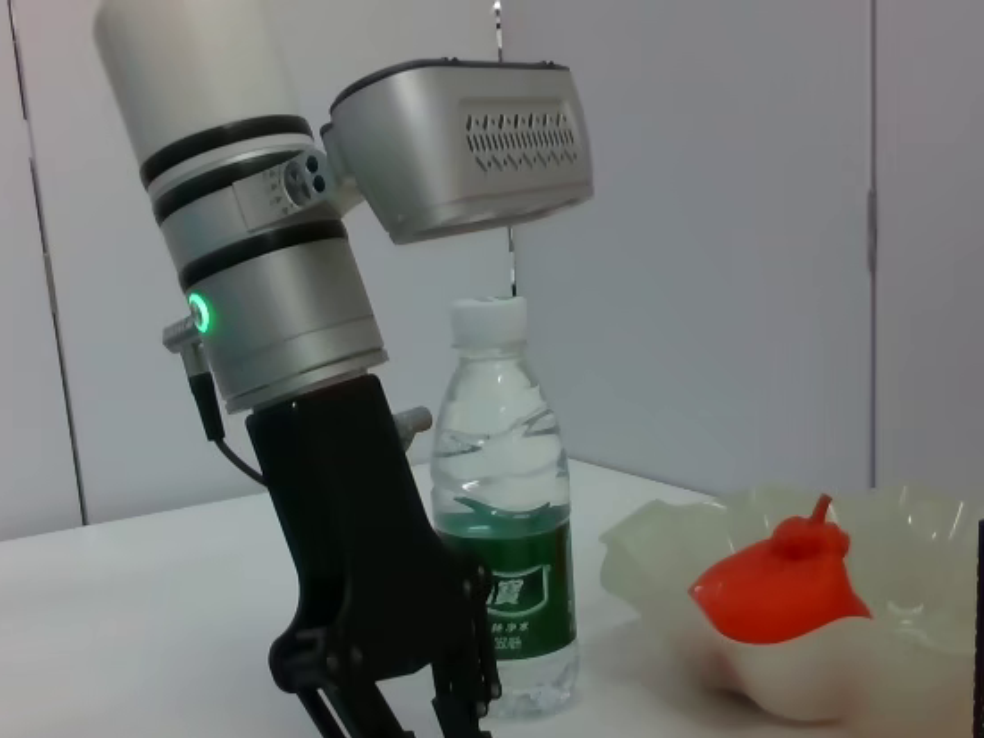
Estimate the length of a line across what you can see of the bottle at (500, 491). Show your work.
Physical size ≈ 18.0 cm
Edge pixels: (490, 298), (512, 716)
Apparent size = √((512 − 490)² + (716 − 298)²) = 419 px
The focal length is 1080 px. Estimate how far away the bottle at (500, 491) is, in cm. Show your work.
Depth = focal length × physical size ÷ apparent size = 1080 × 18.0 ÷ 419 = 46.4 cm
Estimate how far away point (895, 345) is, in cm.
64.9
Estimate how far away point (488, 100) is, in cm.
30.6
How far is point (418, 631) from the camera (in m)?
0.34
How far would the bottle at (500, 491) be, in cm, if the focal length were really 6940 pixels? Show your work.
Depth = focal length × physical size ÷ apparent size = 6940 × 18.0 ÷ 419 = 298.1 cm
